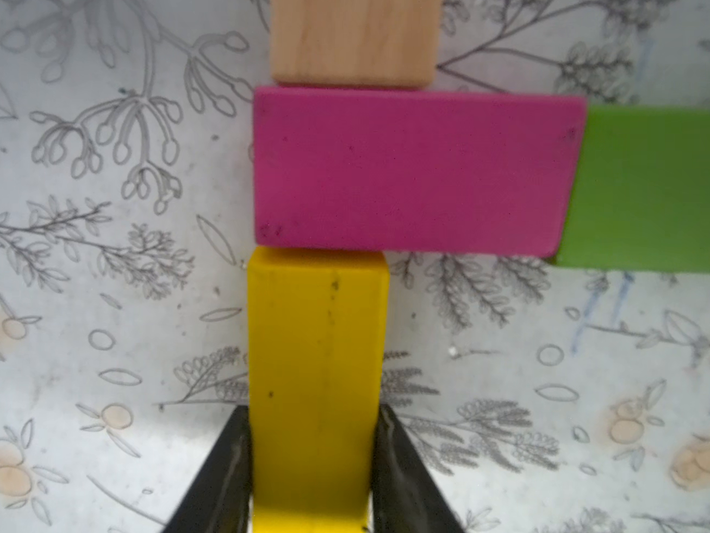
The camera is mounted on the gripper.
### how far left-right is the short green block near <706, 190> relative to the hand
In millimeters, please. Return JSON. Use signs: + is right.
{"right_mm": 73}

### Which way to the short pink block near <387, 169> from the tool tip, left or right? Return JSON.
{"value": "right"}

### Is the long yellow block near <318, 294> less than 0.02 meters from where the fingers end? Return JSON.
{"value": false}

